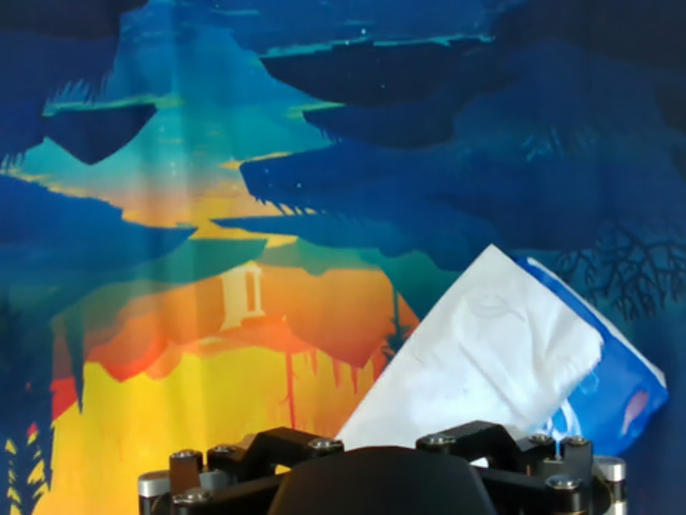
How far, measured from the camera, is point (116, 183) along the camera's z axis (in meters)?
0.333

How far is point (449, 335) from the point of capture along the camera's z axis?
29.7 centimetres

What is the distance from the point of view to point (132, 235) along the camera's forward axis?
33.4cm

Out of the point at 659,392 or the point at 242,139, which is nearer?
the point at 659,392

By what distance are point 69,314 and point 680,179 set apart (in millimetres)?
322

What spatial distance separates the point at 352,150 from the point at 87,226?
0.138 m

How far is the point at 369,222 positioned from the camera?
1.091 ft

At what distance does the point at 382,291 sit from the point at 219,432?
112mm

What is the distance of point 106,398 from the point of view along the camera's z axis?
0.340 meters

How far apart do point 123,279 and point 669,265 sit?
28.2 centimetres

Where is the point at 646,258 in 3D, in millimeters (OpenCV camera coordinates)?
(159, 0, 330)

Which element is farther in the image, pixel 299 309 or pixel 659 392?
pixel 299 309

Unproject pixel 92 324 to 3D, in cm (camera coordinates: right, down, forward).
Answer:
(-12.7, 3.4, 33.7)

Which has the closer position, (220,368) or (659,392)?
(659,392)

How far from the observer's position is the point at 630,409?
0.957 ft

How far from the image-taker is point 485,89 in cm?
32.7

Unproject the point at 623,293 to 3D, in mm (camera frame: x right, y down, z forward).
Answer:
(147, 19, 331)

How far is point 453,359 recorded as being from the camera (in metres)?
0.296

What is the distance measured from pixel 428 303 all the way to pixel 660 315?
0.123 metres

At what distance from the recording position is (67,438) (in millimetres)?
342

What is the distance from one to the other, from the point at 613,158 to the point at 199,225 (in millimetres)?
216
